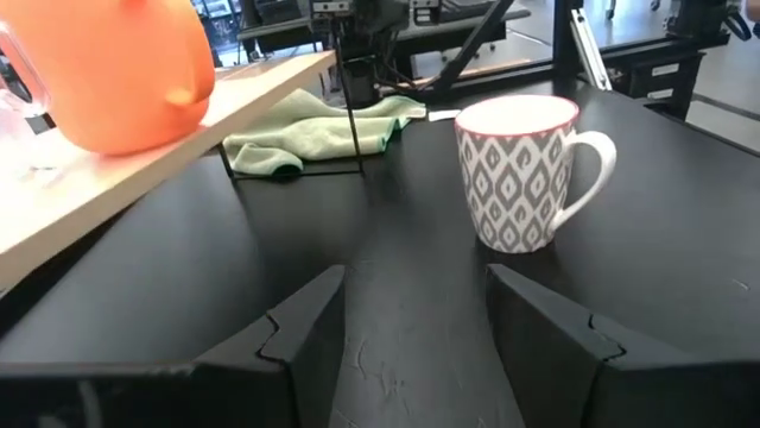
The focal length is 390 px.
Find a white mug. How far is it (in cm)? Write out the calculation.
Pixel: (523, 172)
Opposite edges: (464, 183), (616, 156)
Size in pixels = sqrt((616 - 464)^2 + (183 - 156)^2) = 154 px
True size ≈ 10.2 cm
Distance = focal length * true size / size in pixels = 390 * 10.2 / 154 = 25.8 cm
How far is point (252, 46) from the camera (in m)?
1.157
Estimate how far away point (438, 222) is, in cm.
36.9
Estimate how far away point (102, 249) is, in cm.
45.5
